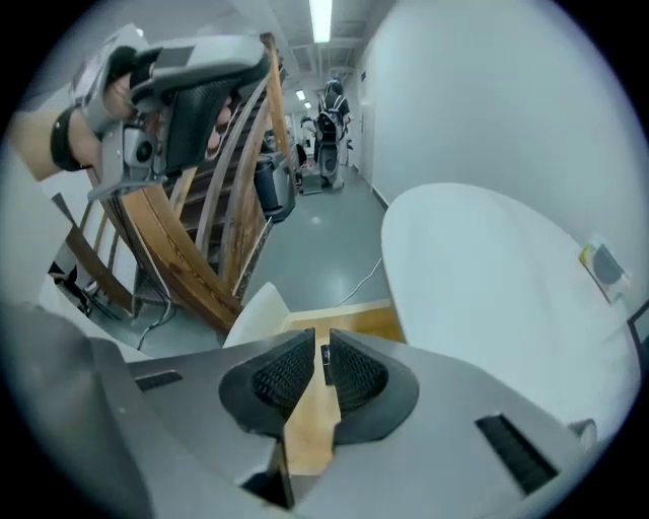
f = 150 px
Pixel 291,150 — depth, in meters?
2.243 m
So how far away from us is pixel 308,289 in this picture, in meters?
1.053 m
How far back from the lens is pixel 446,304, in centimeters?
9.1 cm
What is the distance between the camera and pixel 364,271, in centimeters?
113.4 cm
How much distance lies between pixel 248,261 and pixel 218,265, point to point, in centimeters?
29.7 cm
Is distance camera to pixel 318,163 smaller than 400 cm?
yes
